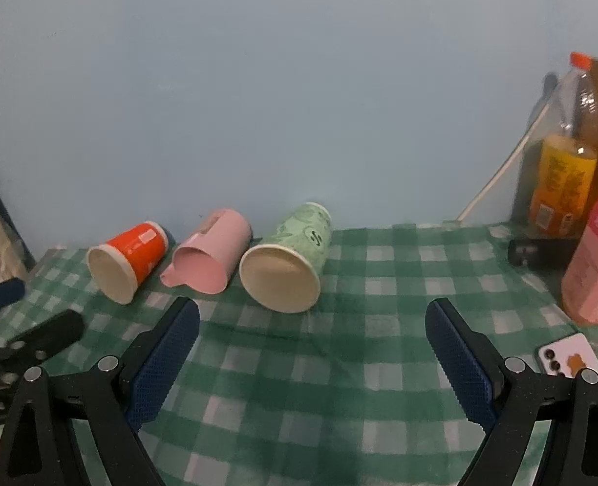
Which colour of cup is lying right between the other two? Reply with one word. Pink
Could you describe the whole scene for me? A table with a green and white checked cloth stands against a plain pale blue wall, and three cups lie on their sides towards the left. On the right are a clear plastic bottle with an orange cap, a pink object and part of a white phone-like item. Dark gripper fingers reach in from the lower corners.
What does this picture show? It shows a robot gripper's view of a checked tabletop with three cups lying on their sides and a bottle off to the right.
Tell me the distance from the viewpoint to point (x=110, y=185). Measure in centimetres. Somewhere near 40.9 centimetres.
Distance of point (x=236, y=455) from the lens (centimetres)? Estimated at 20.2 centimetres.
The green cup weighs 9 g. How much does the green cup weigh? The green cup weighs 9 g.
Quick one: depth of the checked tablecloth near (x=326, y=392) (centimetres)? Looks like 24.4 centimetres.
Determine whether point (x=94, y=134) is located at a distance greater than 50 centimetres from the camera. Nope
